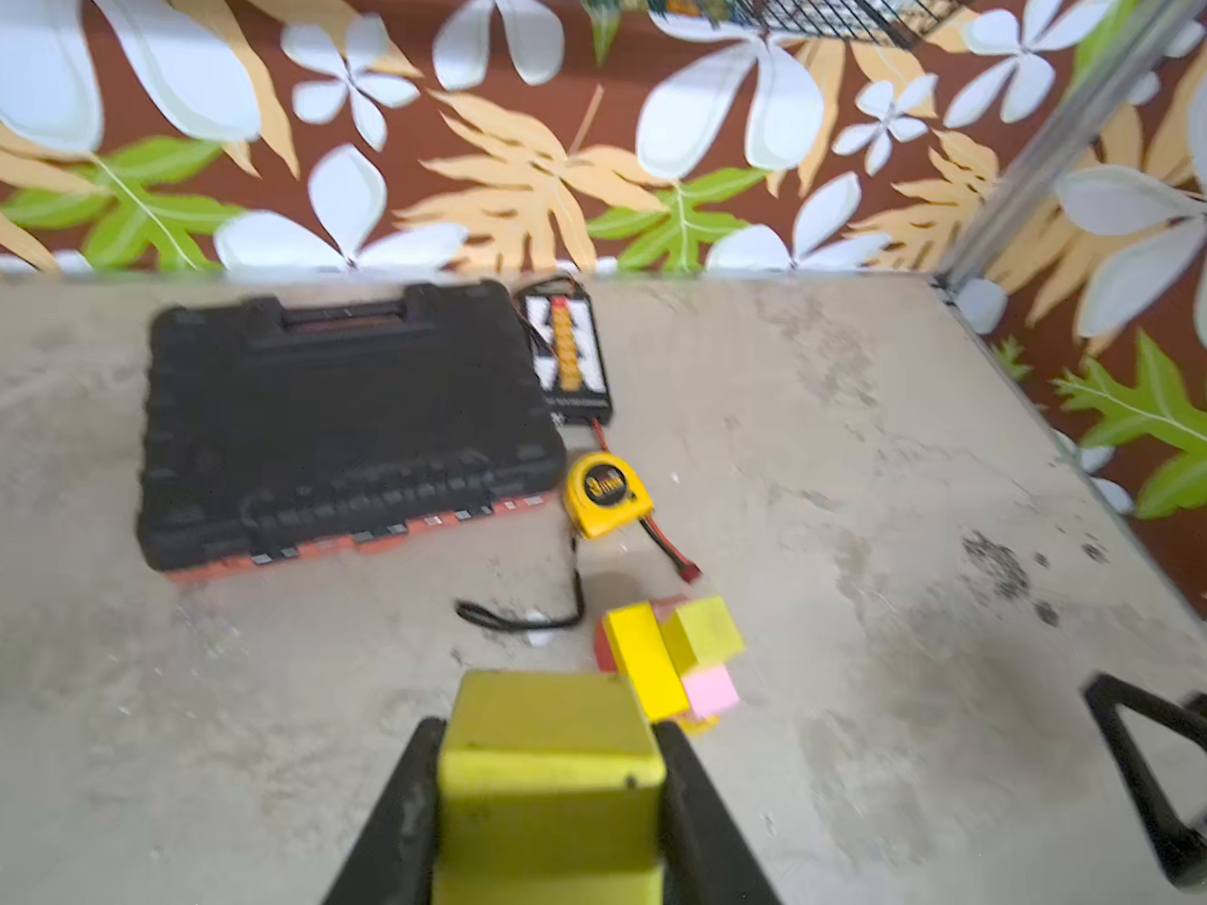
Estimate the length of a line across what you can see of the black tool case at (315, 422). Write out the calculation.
Real size ≈ 25.5 cm
Edge pixels: (144, 445), (540, 393)
Apparent size = √((540 - 144)² + (445 - 393)²) = 399 px
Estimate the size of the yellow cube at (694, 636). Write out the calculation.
Real size ≈ 3.9 cm
Edge pixels: (665, 646), (734, 623)
Apparent size = √((734 - 665)² + (646 - 623)²) = 73 px
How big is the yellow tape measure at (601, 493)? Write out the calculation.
Real size ≈ 6.1 cm
Edge pixels: (566, 511), (637, 475)
Apparent size = √((637 - 566)² + (511 - 475)²) = 80 px
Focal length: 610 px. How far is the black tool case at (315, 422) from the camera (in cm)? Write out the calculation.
Depth = focal length · real size / apparent size = 610 · 25.5 / 399 = 39.0 cm
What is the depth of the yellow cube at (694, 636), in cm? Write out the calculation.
Depth = focal length · real size / apparent size = 610 · 3.9 / 73 = 32.6 cm
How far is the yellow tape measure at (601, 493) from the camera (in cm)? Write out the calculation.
Depth = focal length · real size / apparent size = 610 · 6.1 / 80 = 46.5 cm
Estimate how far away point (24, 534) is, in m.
0.39
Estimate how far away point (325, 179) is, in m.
0.53
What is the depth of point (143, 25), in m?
0.42
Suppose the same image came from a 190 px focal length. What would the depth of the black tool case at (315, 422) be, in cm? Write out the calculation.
Depth = focal length · real size / apparent size = 190 · 25.5 / 399 = 12.1 cm
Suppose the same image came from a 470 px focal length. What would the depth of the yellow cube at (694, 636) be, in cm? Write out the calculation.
Depth = focal length · real size / apparent size = 470 · 3.9 / 73 = 25.1 cm
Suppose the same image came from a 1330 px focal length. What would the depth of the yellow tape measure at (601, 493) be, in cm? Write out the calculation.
Depth = focal length · real size / apparent size = 1330 · 6.1 / 80 = 101.4 cm
